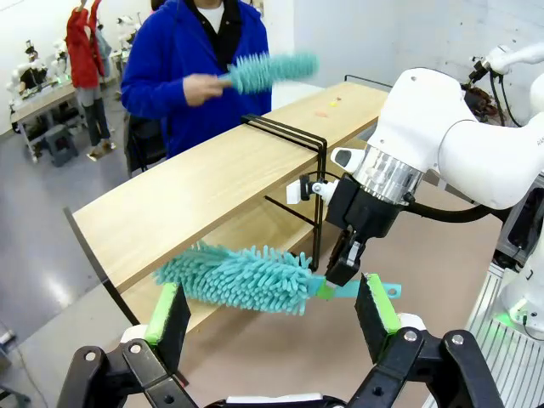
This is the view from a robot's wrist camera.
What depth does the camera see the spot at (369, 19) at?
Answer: 2.40 metres
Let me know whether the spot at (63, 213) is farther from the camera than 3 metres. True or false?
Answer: false
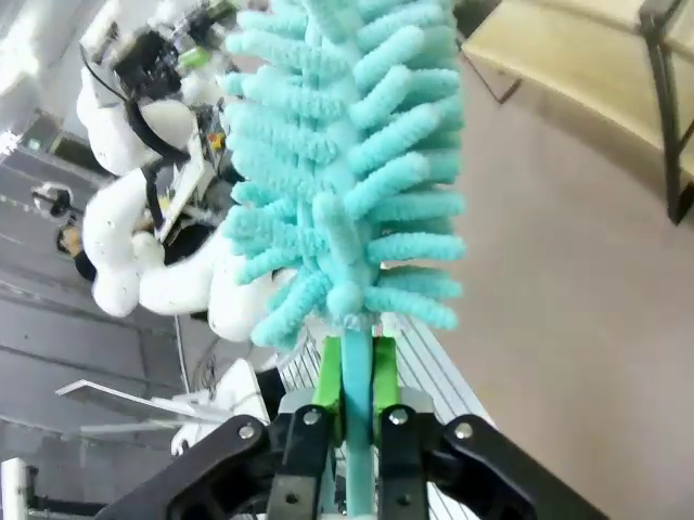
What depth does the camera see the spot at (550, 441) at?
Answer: 0.45 metres
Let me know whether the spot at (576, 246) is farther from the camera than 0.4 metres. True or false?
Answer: true
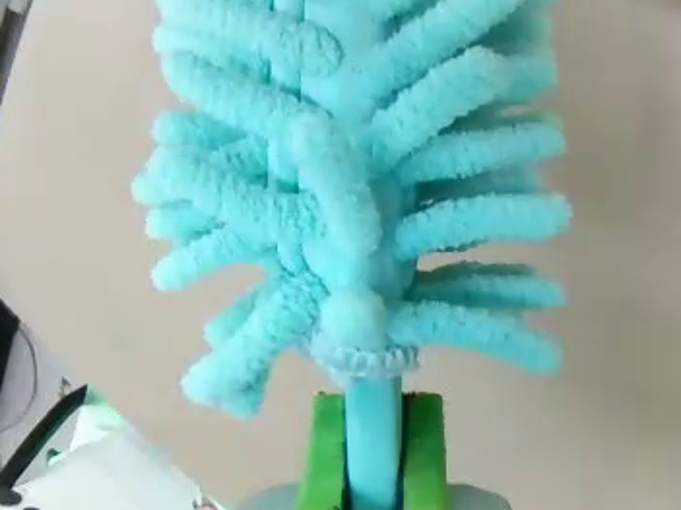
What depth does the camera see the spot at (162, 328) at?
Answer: 0.47 metres
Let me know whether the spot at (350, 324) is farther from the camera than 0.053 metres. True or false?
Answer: true
